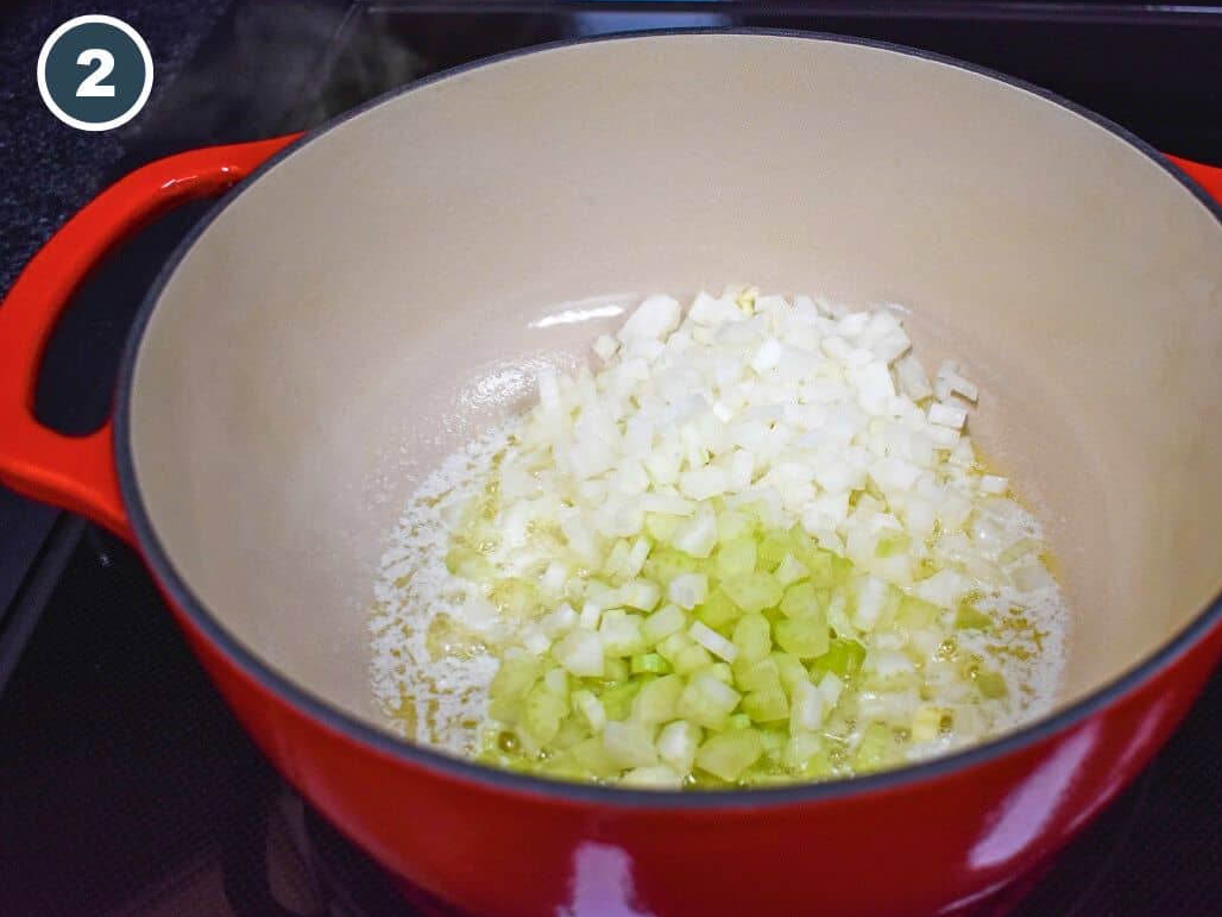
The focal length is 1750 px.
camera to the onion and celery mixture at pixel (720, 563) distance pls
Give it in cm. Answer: ~48.2 centimetres.
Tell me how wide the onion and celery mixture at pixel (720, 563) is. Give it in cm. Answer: ~18.6 centimetres.
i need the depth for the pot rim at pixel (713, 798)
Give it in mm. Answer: ~340 millimetres.
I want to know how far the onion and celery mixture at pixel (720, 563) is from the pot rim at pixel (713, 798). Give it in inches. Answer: ~5.8 inches.
